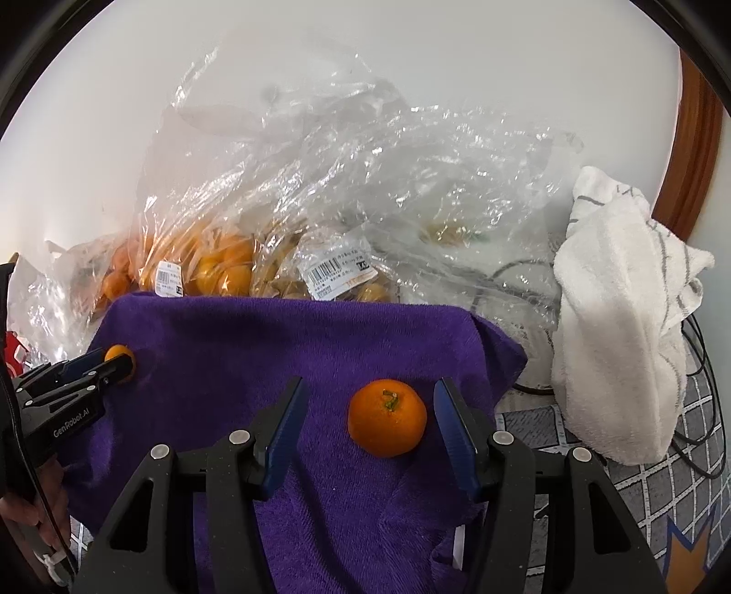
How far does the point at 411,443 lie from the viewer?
0.13 meters

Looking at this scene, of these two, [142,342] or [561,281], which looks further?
[142,342]

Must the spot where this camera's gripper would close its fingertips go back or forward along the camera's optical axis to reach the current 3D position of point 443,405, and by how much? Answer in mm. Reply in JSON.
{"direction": "back", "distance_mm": 29}

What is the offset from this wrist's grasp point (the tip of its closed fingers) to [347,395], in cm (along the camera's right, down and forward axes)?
(-1.6, 1.6, 4.2)

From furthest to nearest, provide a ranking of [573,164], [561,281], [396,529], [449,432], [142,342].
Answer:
[573,164]
[142,342]
[561,281]
[396,529]
[449,432]

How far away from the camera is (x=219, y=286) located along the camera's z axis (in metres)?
0.23

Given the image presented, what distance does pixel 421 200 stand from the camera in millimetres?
220

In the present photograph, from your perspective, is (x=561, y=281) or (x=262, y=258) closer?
(x=561, y=281)

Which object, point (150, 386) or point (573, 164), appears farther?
point (573, 164)

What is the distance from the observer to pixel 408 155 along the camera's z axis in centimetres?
19.5

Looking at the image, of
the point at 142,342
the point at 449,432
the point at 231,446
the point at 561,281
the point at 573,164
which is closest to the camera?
the point at 231,446

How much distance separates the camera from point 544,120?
0.20 meters

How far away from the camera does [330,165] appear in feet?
0.70

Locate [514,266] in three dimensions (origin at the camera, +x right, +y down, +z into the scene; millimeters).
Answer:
(127, -40, 225)

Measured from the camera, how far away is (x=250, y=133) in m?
0.20

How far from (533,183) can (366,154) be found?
14.2cm

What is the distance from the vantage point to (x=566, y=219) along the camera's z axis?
10.15 inches

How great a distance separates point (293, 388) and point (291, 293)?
11.6cm

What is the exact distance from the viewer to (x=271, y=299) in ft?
0.61

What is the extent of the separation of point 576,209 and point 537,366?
0.19m

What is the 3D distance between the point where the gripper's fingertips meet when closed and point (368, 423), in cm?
1.9

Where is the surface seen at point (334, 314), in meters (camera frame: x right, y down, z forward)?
(-0.023, 0.002, 0.178)

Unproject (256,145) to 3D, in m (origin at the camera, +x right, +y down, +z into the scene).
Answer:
(-0.104, -0.152, 0.211)

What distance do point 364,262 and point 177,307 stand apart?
0.16 meters

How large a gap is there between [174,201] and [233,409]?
0.22 metres

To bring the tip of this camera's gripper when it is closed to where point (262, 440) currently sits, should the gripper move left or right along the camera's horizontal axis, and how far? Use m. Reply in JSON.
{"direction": "left", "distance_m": 0.033}

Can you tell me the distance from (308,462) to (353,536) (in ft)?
0.17
